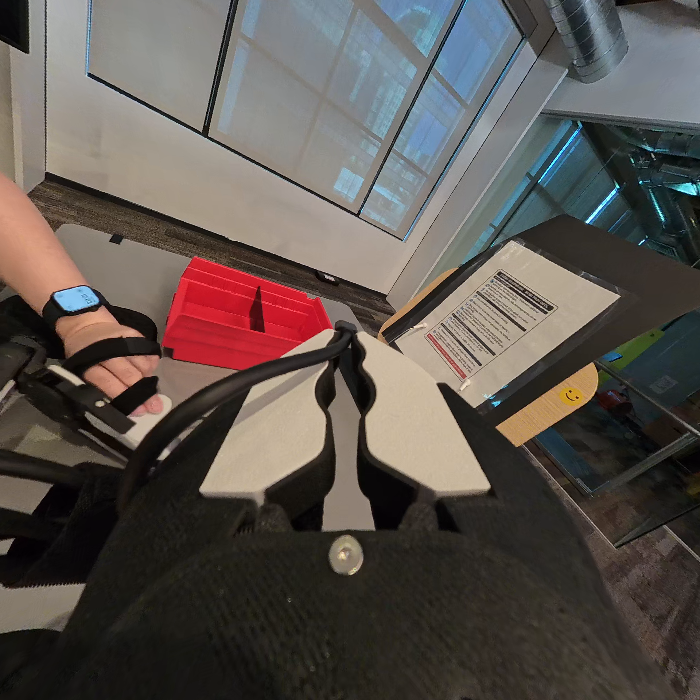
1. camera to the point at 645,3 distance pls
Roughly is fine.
About 2.3 m
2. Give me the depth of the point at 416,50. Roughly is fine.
About 2.5 m
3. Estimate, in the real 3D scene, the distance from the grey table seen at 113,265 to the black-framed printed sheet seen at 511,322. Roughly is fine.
About 0.8 m
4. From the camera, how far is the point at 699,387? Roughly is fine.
About 4.0 m
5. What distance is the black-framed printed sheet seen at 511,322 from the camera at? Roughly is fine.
About 0.5 m
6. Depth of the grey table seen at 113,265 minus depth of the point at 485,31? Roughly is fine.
About -2.0 m
